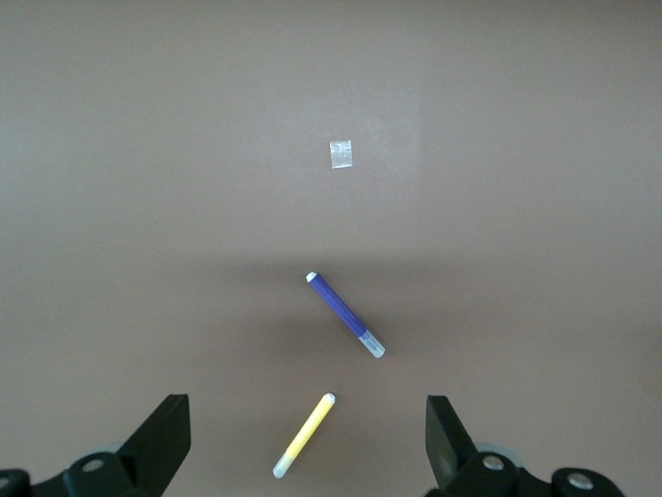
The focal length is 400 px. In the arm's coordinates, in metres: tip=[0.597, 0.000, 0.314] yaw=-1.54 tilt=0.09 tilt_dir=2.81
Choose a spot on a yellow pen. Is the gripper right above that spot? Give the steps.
Yellow pen: at (327, 401)
Spot straight below the gripper: (334, 259)
Error right in the picture ≈ -0.011 m
Error up in the picture ≈ -0.177 m
Picture right, in the arm's axes = (cos(yaw), sin(yaw)) = (cos(-1.54), sin(-1.54)) = (0.031, -1.000)
Picture up, in the arm's axes = (-sin(yaw), cos(yaw)) = (1.000, 0.031)
Move = error right × picture right + error up × picture up = -0.011 × (0.031, -1.000) + (-0.177) × (1.000, 0.031) = (-0.177, 0.006) m
New position = tip + move = (0.597, 0.000) + (-0.177, 0.006) = (0.420, 0.006) m
Length of the move = √((-0.177)² + 0.006²) = 0.177 m
Lined up (within 0.02 m)? 0.177 ≥ 0.02, so no
